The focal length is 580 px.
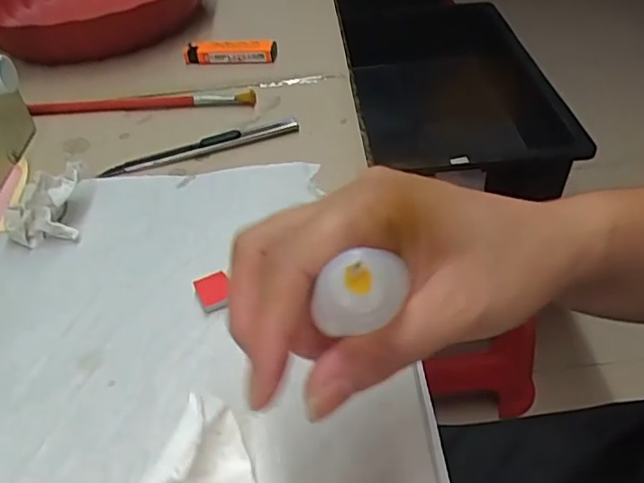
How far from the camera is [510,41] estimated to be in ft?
3.507

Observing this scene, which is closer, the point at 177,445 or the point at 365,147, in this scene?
the point at 177,445

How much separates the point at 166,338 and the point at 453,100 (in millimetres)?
910

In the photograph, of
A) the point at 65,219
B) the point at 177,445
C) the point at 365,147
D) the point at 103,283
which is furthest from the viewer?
the point at 365,147

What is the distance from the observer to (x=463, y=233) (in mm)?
174

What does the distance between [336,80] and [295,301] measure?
0.347 m

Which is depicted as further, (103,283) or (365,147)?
(365,147)

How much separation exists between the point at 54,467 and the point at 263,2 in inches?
21.95

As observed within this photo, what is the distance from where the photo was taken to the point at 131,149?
438 mm

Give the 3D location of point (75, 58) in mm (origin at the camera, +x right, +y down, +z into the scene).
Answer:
(-224, -167, 531)

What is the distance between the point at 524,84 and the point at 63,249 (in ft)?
3.313

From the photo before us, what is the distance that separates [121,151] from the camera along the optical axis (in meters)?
0.436

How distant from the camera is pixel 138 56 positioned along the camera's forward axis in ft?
1.789

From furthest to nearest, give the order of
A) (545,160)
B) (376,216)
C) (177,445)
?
1. (545,160)
2. (177,445)
3. (376,216)

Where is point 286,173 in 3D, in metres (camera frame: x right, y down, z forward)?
(-0.023, -0.044, 0.380)

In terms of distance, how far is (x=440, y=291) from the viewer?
17.0cm

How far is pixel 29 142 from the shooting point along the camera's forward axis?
0.443 meters

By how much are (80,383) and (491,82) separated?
0.996 m

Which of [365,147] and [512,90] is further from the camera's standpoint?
[512,90]

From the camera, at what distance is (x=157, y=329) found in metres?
0.300

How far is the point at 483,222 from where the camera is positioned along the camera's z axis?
178 mm

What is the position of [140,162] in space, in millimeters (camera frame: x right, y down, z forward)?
(-127, -55, 406)

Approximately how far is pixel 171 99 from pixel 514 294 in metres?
0.362
